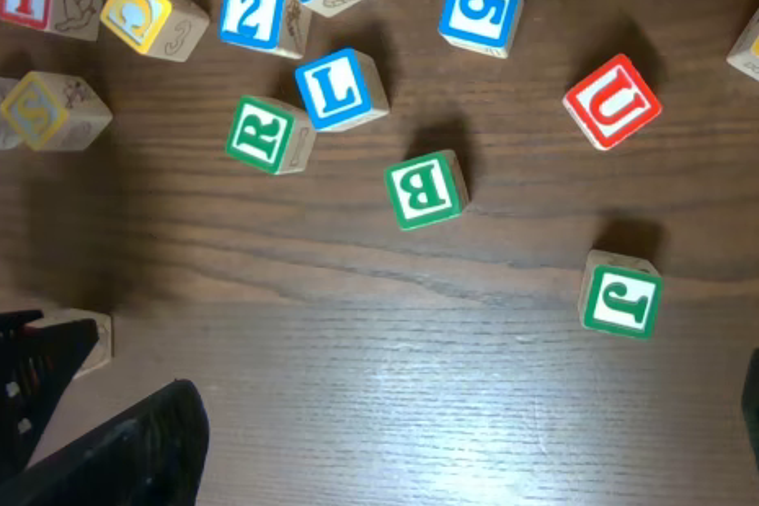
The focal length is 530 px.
- Is it necessary for the pale pineapple block near 57,113 to move right to become aligned with the motionless gripper? True or false?
- true
- Which vertical direction in the frame gets the wooden block near 152,15 over to the pale pineapple block near 57,113?
- down
- Which direction, right or left, takes the gripper farther from the wooden block near 152,15?
- right
- Will moving the gripper forward by 40 centimetres undershoot the wooden block near 152,15 at the fingertips? True or false?
- false
